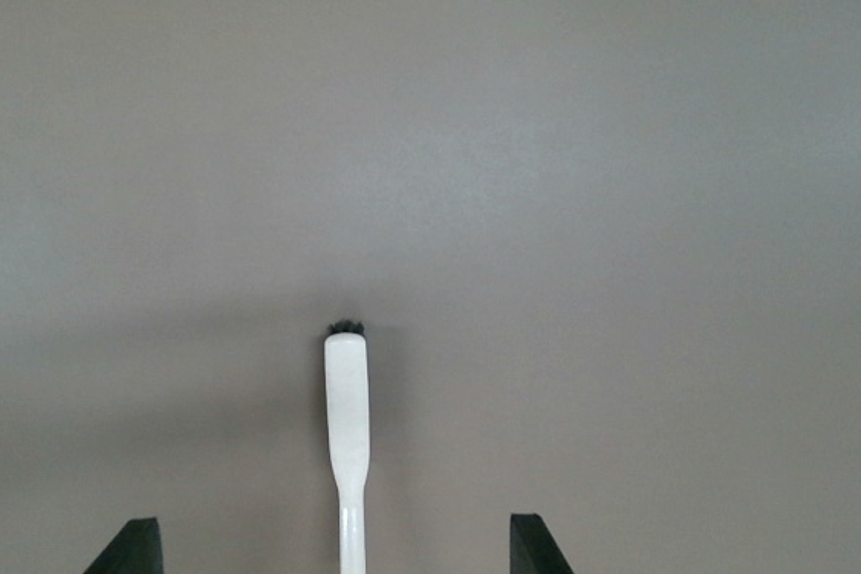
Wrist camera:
Input: Under 28 cm from my fingertips to the brush at column 346, row 354?
Output: no
